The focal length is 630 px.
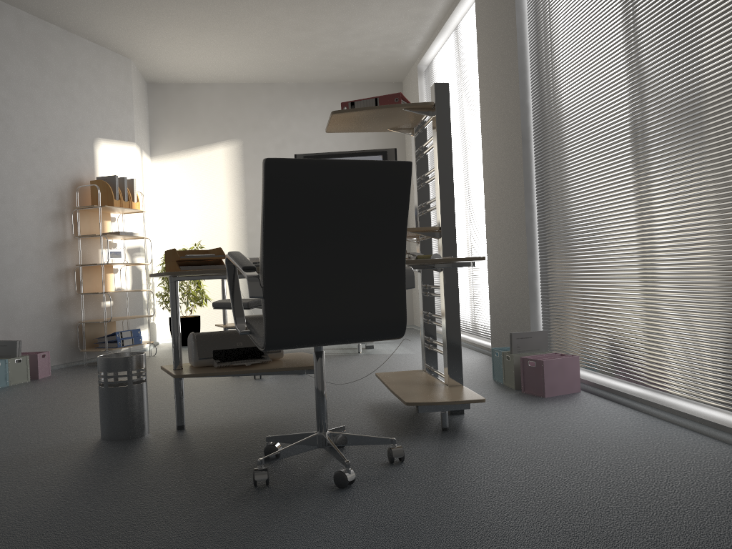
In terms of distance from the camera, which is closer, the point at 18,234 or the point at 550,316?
the point at 550,316

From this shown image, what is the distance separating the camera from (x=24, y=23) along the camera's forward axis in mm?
5254

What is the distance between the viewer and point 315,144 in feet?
24.8

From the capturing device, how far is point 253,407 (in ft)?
11.1

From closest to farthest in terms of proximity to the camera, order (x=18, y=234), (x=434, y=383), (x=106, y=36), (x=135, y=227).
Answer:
(x=434, y=383)
(x=18, y=234)
(x=106, y=36)
(x=135, y=227)

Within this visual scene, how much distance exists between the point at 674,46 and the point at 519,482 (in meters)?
1.92

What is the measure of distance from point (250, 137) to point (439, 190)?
16.2 feet

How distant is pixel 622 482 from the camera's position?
1968 mm

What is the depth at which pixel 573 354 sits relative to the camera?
3714 mm

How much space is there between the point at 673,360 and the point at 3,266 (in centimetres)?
473

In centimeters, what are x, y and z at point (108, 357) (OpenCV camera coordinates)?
(-120, 38, 295)

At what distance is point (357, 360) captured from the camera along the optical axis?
5013 mm

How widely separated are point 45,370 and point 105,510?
3430 mm

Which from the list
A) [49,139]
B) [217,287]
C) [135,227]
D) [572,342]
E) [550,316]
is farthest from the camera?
[217,287]

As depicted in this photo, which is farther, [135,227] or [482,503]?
[135,227]

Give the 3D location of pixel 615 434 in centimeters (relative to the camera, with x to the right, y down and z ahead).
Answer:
(99, 64, 251)

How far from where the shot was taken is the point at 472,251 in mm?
5539

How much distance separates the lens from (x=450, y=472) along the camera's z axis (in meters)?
2.14

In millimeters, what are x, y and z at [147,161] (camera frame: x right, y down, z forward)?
(-2451, -1263, 7113)

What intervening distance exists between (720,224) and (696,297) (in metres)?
0.33

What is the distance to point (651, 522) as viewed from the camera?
165 centimetres

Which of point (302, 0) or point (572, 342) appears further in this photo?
point (302, 0)

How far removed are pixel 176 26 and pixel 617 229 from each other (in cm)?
438
